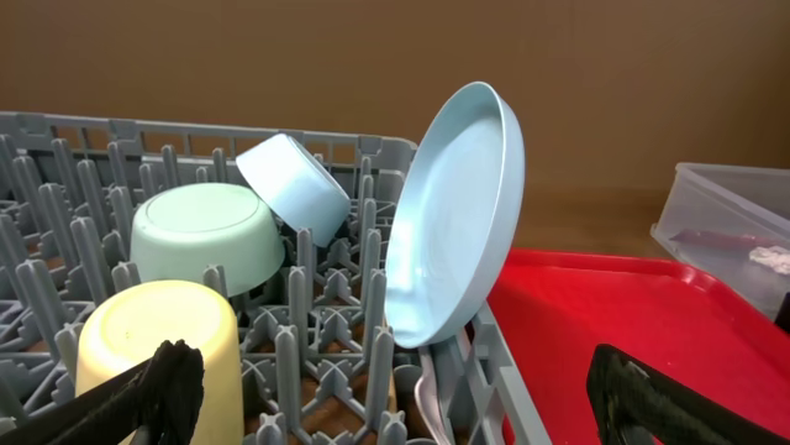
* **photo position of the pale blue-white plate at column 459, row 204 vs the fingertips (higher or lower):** higher
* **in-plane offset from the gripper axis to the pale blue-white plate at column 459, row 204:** 0.048 m right, 0.047 m down
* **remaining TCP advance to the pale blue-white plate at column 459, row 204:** 0.205 m
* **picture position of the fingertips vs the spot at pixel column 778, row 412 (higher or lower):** higher
